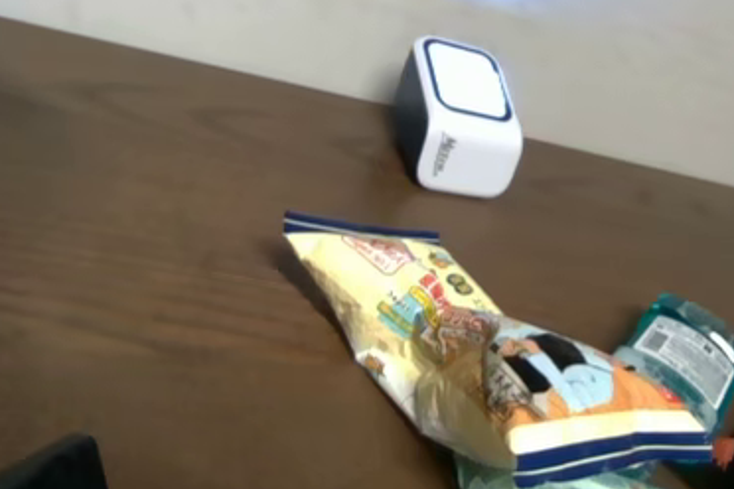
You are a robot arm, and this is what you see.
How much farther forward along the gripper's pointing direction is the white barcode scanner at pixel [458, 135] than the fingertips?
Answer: 40.7 cm
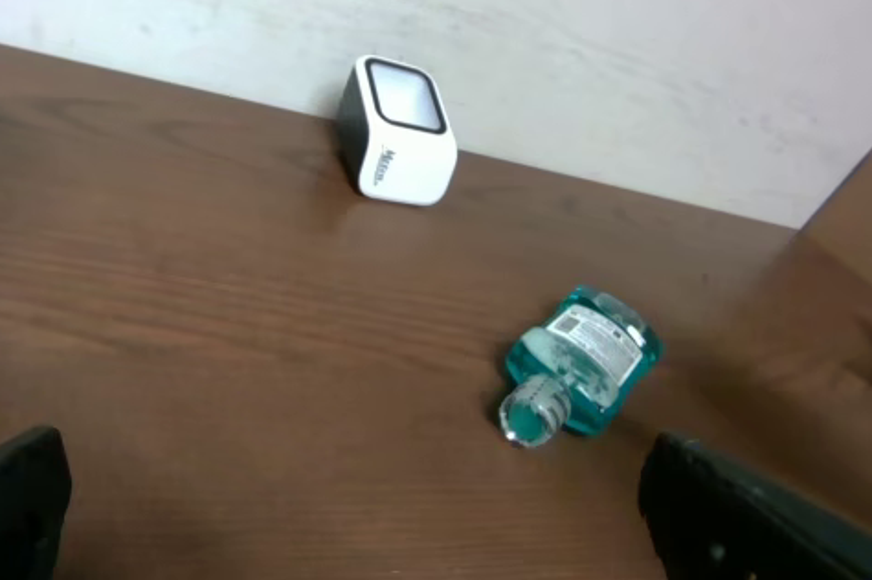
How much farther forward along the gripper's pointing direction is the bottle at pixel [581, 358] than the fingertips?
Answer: 22.8 cm
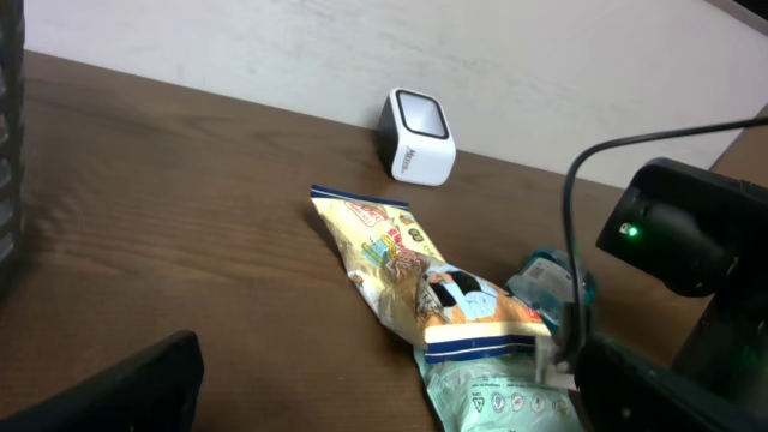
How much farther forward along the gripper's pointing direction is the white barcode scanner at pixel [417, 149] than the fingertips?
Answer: 40.7 cm
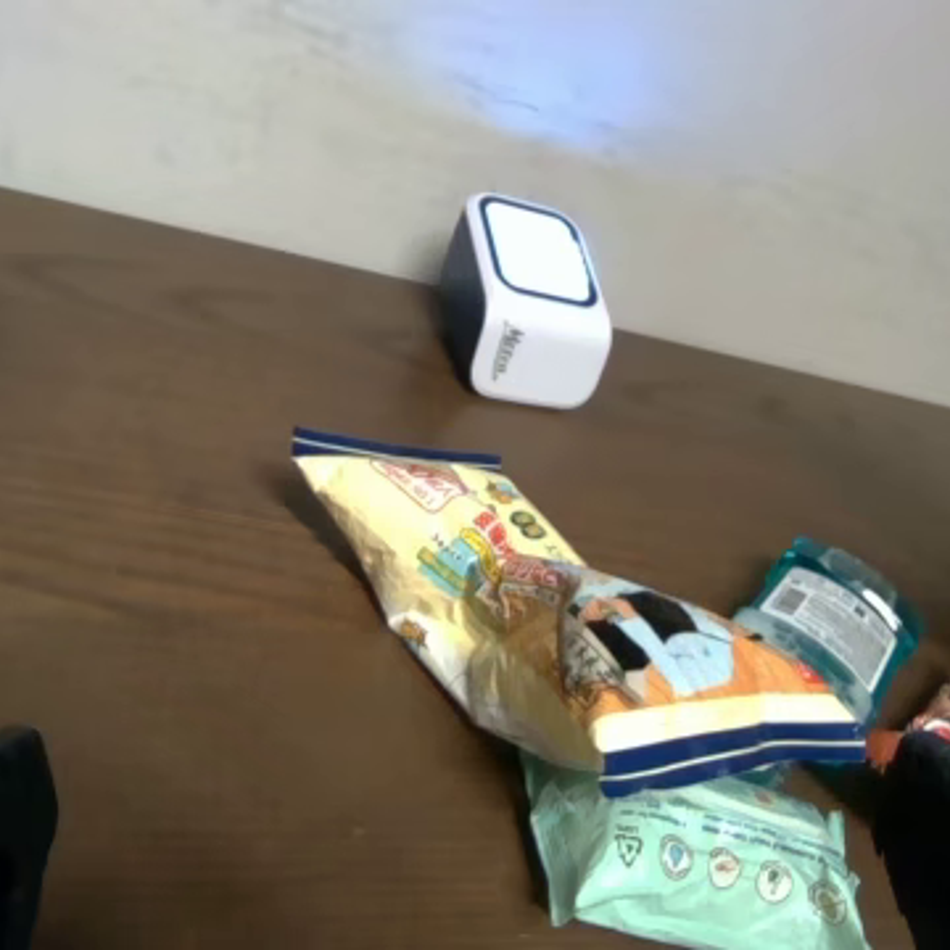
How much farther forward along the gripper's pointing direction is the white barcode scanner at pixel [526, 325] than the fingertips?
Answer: 40.7 cm
